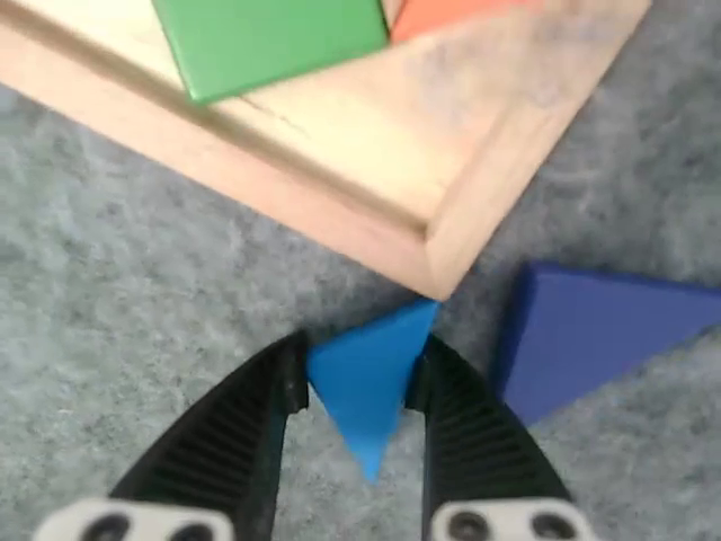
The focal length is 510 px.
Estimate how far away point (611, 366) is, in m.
0.115
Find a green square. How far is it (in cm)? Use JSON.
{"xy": [272, 37], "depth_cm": 8.6}
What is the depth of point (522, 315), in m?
0.110
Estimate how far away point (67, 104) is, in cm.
9.1
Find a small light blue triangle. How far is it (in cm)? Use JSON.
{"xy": [366, 378], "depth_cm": 11.6}
